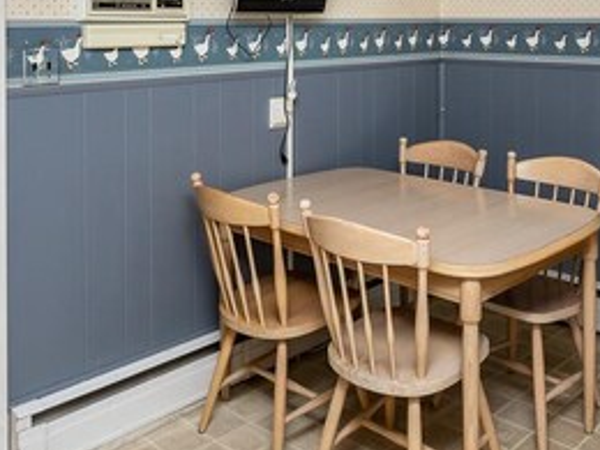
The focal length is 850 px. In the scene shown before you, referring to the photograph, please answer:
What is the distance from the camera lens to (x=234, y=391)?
3.30m

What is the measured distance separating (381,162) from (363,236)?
1.84 metres

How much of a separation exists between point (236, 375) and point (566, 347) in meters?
1.54

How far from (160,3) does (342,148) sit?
119 centimetres

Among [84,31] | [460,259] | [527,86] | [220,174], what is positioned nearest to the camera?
[460,259]

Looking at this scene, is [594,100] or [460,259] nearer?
[460,259]

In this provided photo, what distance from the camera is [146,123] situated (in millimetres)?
2943

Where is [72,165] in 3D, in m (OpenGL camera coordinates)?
(-0.73, 0.20, -2.75)

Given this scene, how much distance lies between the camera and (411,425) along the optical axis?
7.46ft

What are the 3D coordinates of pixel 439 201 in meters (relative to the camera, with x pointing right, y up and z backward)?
(0.50, 0.08, -2.99)

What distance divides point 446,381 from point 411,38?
224 cm

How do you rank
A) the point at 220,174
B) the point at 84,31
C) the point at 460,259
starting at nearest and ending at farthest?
1. the point at 460,259
2. the point at 84,31
3. the point at 220,174

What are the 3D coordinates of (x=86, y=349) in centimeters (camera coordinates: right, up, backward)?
(-71, -41, -288)

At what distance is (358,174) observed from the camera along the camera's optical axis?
3498 mm

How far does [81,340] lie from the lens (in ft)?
9.38

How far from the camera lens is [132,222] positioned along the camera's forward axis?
2.96 meters

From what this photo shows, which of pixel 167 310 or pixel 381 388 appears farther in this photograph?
pixel 167 310

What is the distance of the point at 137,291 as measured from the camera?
3008 millimetres

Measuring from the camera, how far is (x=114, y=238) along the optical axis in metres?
2.91

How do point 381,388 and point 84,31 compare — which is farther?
point 84,31

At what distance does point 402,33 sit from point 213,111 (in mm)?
1288

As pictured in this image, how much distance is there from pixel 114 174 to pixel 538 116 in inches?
82.5

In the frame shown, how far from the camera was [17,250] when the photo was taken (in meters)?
2.65
